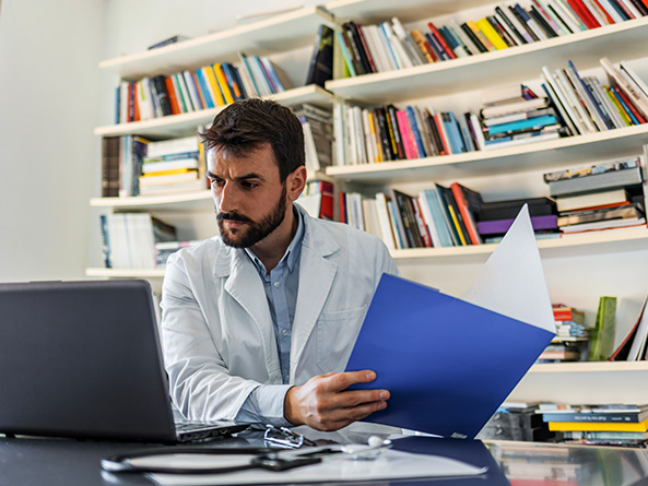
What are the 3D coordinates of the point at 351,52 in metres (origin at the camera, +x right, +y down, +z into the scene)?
(0.10, -0.73, 2.69)

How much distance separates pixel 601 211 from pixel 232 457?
1775mm

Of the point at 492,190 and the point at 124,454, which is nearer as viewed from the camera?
the point at 124,454

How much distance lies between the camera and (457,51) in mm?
2502

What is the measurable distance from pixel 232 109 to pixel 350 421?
843 millimetres

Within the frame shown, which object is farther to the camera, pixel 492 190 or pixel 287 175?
pixel 492 190

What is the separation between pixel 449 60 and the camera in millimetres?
2452

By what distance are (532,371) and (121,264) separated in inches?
72.3

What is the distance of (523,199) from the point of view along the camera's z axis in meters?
2.31

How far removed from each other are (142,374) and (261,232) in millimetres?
692

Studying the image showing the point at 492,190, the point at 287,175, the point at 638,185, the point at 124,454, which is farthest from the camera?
the point at 492,190

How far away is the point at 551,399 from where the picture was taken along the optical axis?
7.83 feet

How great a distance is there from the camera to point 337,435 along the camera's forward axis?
97 centimetres

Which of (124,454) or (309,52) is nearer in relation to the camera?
(124,454)

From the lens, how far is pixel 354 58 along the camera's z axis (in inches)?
106

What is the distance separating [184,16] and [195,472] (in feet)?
10.3

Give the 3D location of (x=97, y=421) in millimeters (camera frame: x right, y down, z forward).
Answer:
(-287, 226, 894)

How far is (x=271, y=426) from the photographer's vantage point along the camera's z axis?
0.98 m

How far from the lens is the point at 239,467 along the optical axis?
26.1 inches

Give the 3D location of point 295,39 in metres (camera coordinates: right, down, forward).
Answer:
(-0.12, -0.86, 2.99)

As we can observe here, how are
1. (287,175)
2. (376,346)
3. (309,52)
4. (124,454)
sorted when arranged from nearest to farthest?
(124,454), (376,346), (287,175), (309,52)

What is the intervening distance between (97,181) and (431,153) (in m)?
1.83

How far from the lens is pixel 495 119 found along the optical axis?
7.82 ft
